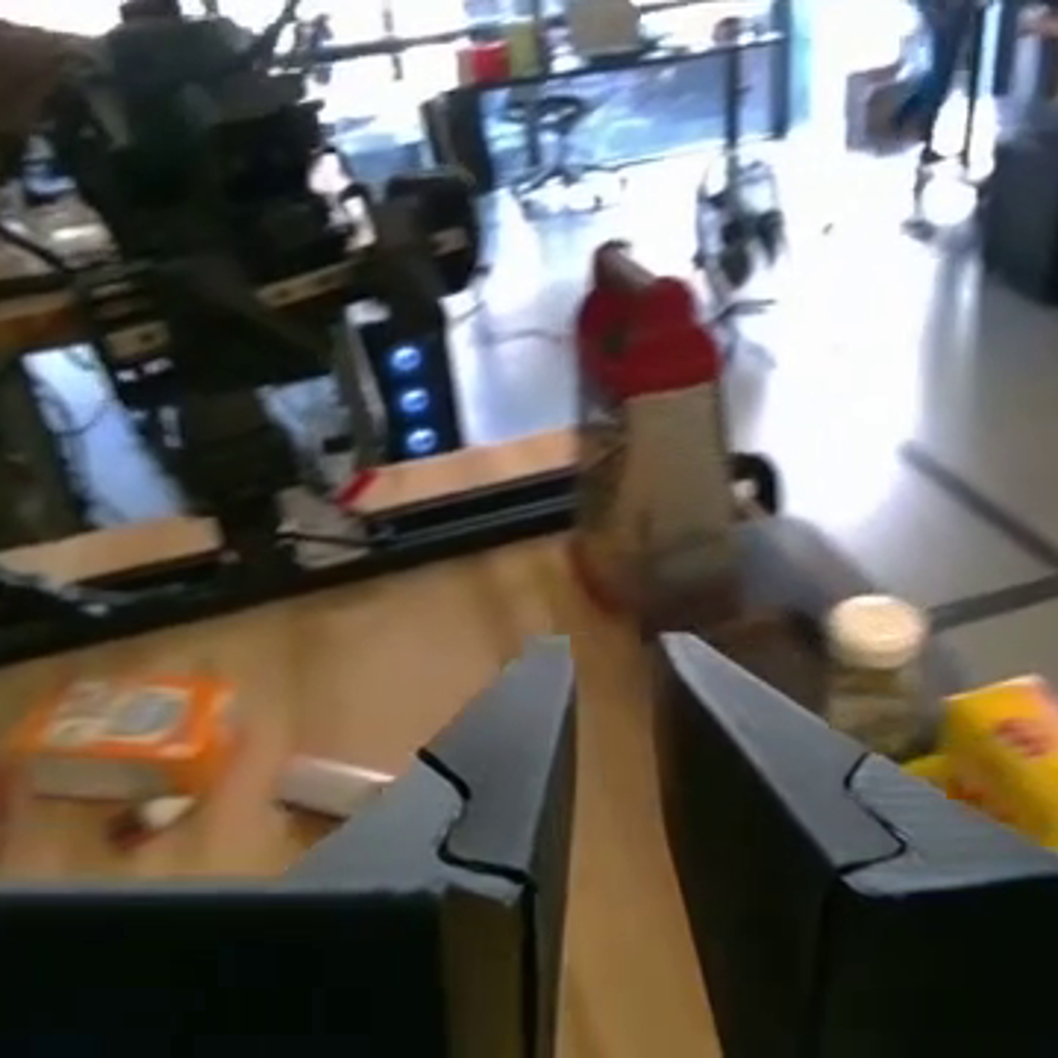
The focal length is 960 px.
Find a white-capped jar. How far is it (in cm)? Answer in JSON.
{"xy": [877, 621], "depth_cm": 48.3}
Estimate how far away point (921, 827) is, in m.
0.064
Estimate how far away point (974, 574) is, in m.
2.077
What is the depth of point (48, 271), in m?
1.630
